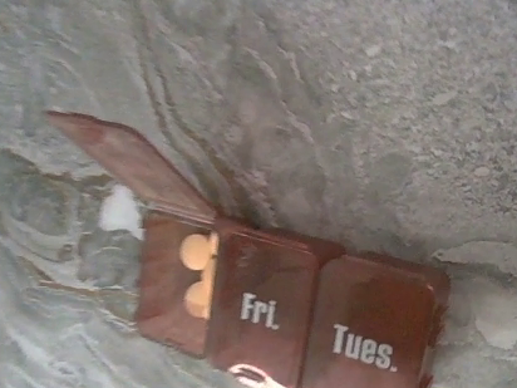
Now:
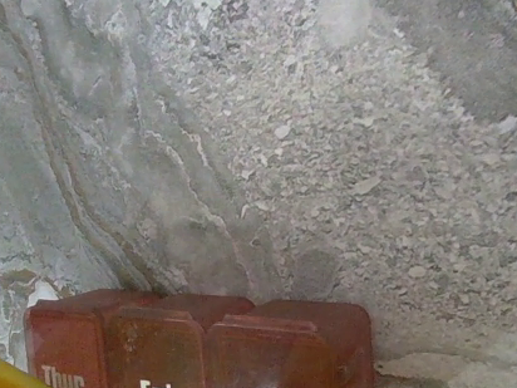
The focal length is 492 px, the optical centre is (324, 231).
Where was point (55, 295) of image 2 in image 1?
[134, 198]
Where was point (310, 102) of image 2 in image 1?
[401, 26]
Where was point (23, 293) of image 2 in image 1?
[99, 196]
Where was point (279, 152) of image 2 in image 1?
[368, 69]
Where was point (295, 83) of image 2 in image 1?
[389, 10]
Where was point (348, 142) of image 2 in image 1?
[431, 61]
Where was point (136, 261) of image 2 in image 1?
[218, 165]
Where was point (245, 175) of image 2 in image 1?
[334, 88]
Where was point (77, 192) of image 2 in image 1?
[167, 103]
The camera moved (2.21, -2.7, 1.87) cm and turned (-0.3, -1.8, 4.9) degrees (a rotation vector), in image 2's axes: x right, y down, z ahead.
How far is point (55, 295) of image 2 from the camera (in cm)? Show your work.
Match in image 1: (134, 198)
Lens distortion: small
With the camera's turn undone = (134, 198) rotated by (0.3, 1.8, -4.9) degrees = (149, 211)
Disparity in x = 149 - 55 = 94 px
Pixels from centre = 149 - 324 = -175 px
Depth = (focal length * move right - pixels from centre * move ahead) / disparity = (492 * 2.21 - (-175) * 1.87) / 94 = (1087.32 - (-327.25)) / 94 = 1414.57 / 94 = 15.0 cm
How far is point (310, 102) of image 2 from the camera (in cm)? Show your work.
Match in image 1: (401, 26)
Lens distortion: small
With the camera's turn undone = (401, 26) rotated by (0.3, 1.8, -4.9) degrees = (399, 15)
Disparity in x = 399 - 310 = 89 px
Pixels from centre = 399 - 324 = 75 px
Depth = (focal length * move right - pixels from centre * move ahead) / disparity = (492 * 2.21 - 75 * 1.87) / 89 = (1087.32 - 140.25) / 89 = 947.07 / 89 = 10.6 cm
